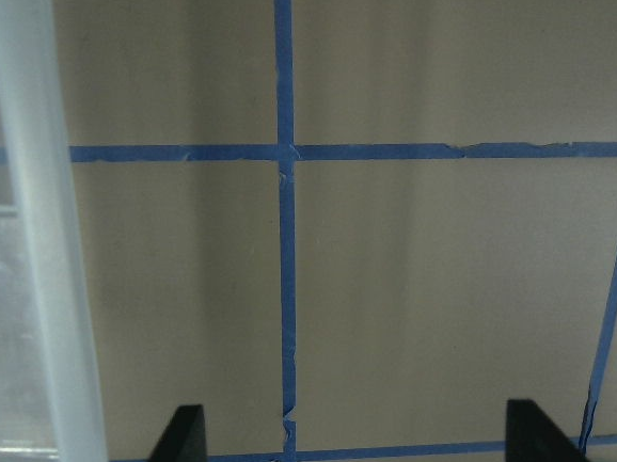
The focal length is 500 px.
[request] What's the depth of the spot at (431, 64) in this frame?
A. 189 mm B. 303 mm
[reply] B
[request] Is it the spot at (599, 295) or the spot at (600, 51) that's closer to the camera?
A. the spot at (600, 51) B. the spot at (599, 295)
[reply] A
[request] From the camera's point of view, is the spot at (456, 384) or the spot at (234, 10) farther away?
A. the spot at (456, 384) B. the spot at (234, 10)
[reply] A
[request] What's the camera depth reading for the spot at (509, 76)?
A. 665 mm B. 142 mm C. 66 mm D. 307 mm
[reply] D
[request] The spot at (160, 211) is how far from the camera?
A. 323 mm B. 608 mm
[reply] A
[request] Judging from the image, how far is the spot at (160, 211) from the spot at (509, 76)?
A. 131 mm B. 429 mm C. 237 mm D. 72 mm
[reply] C
